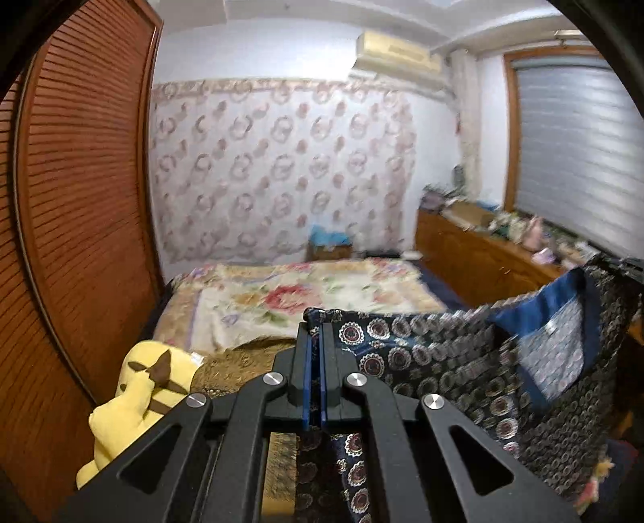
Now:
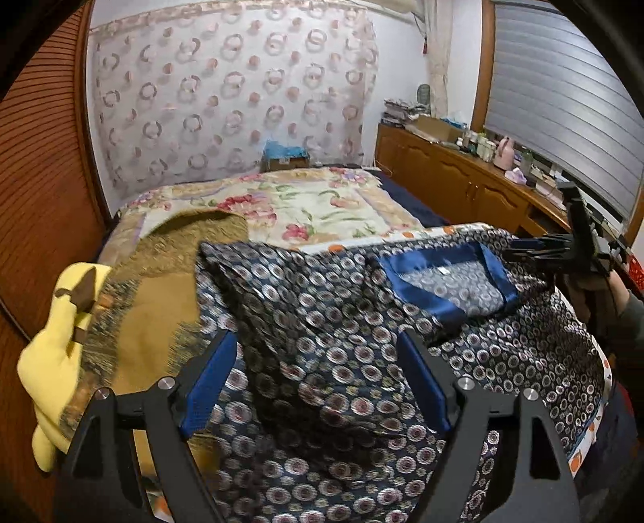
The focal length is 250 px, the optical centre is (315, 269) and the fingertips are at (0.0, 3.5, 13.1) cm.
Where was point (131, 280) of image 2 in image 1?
[228, 388]
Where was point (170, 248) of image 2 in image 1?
[257, 364]
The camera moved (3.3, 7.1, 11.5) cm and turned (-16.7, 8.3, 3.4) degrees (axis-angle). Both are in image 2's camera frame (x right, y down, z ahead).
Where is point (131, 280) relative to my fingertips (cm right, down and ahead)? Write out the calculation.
Same point in image 1: (228, 388)
Lens distortion: too large to triangulate
Depth ≈ 21.2 cm
Right of the camera ≈ -19.6 cm
Down from the camera ≈ 1.2 cm
Offset = (right, down, depth) - fingertips = (-19.6, 1.2, 21.2) - (0.0, 3.5, 13.1) = (-19.6, -2.3, 8.1) cm
Between the fingers? no
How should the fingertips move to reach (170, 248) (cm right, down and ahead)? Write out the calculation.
Same point in image 1: (257, 364)
Lens distortion: too large to triangulate
Depth ≈ 25.9 cm
Right of the camera ≈ -17.1 cm
Down from the camera ≈ -2.5 cm
Offset = (right, down, depth) - fingertips = (-17.1, -2.5, 25.9) - (0.0, 3.5, 13.1) = (-17.1, -6.0, 12.8) cm
Between the fingers? no
